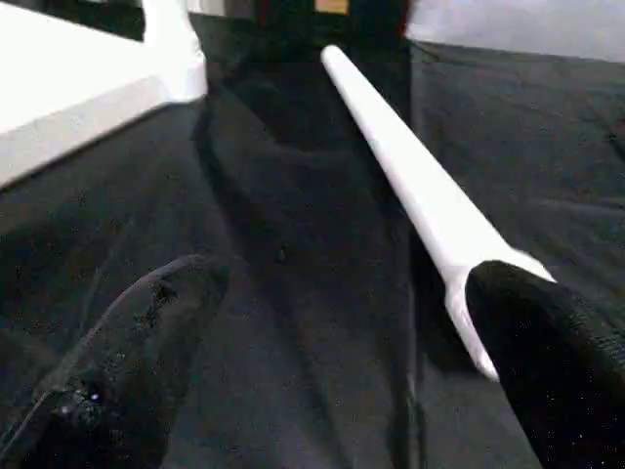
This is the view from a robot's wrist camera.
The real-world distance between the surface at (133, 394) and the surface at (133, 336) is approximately 10mm.
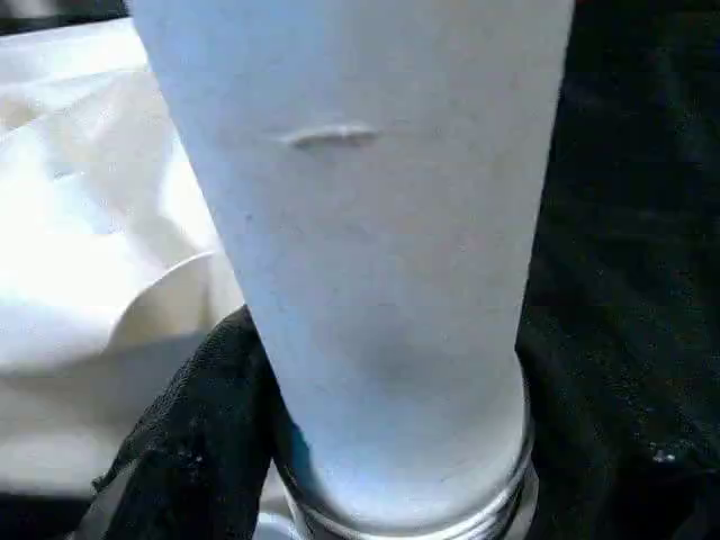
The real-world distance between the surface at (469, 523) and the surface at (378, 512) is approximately 17mm.
